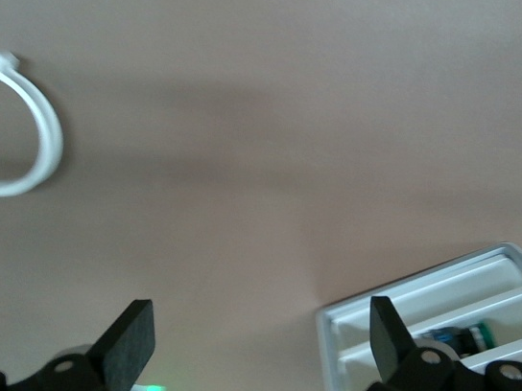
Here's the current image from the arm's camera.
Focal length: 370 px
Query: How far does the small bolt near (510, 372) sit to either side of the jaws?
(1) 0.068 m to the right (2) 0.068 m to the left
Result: (1)
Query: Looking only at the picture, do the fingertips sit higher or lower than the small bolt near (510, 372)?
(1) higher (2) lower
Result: (1)
